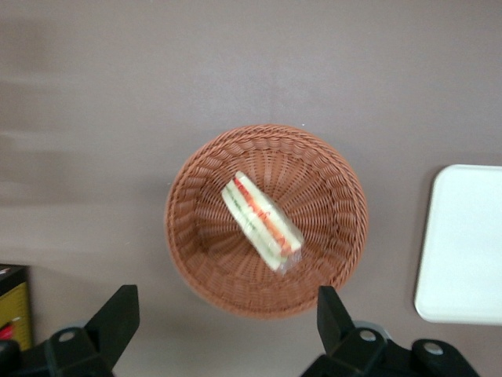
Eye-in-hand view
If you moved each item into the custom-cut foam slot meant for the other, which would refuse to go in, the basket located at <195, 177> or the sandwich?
the basket
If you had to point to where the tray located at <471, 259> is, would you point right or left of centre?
right
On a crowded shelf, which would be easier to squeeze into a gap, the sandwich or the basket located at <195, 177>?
the sandwich
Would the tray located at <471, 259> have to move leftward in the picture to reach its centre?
yes
